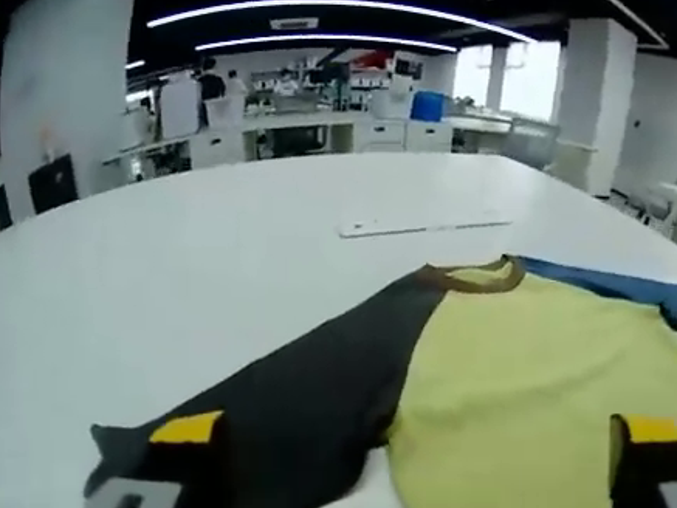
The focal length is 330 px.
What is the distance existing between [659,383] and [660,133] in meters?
5.163

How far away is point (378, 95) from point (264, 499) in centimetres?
265.5

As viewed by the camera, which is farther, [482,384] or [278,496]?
[482,384]

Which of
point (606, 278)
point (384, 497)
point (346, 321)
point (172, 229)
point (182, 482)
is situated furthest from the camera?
point (172, 229)

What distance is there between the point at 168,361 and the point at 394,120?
2.386 m

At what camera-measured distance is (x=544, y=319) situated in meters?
0.277

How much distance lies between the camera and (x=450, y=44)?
5.931m

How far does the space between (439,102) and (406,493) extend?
276.0cm

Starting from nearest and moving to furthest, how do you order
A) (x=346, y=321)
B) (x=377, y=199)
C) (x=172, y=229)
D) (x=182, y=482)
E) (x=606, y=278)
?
(x=182, y=482)
(x=346, y=321)
(x=606, y=278)
(x=172, y=229)
(x=377, y=199)

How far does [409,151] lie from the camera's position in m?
2.408

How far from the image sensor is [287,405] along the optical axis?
0.722 ft

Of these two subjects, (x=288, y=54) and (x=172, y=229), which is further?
(x=288, y=54)

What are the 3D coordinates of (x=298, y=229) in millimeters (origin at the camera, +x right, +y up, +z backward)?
(-62, 37, -497)

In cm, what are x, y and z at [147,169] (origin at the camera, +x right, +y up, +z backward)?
(-187.0, 82.0, -269.1)

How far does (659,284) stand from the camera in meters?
0.316

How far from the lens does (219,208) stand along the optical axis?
61.4cm

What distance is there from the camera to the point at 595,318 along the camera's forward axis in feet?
0.881

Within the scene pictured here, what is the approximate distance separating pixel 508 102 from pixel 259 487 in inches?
260.61

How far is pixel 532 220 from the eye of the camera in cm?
52.6

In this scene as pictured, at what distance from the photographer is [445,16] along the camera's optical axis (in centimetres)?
432.8

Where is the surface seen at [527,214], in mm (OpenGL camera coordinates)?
(360, 84, -556)

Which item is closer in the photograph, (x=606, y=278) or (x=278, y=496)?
(x=278, y=496)

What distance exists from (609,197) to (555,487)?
5079 mm
